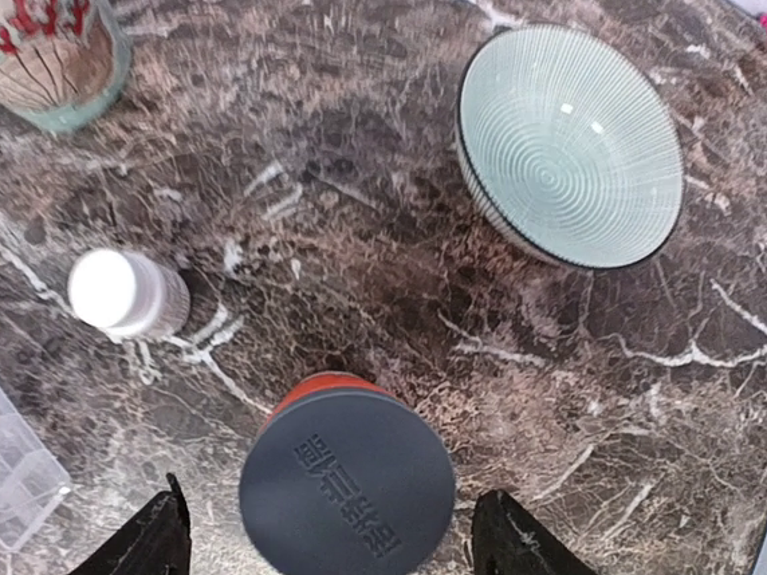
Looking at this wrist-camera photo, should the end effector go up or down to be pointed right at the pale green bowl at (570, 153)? up
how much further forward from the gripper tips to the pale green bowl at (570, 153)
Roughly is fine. 0.15 metres
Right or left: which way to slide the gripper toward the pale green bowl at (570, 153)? right
